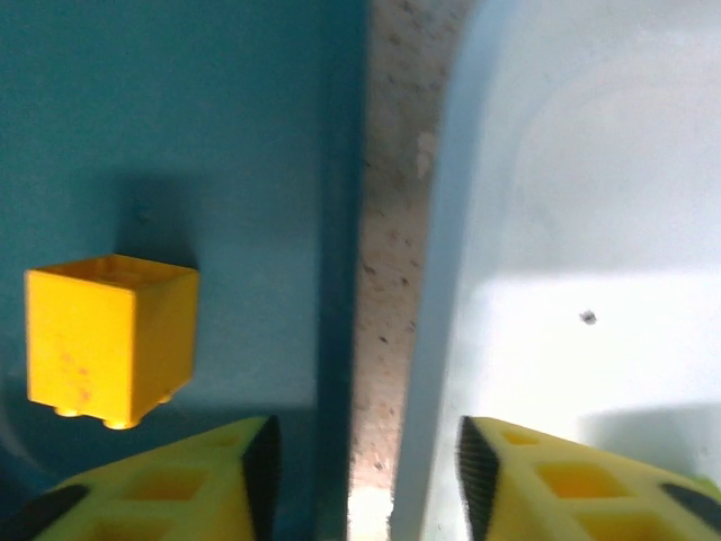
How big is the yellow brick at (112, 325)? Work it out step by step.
True size ~ 5.2 cm
Edge pixels: (112, 255), (112, 428)
Size in pixels = 428 - 255 = 173 px
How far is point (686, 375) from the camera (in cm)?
12.1
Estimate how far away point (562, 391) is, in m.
0.127
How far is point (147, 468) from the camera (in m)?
0.068
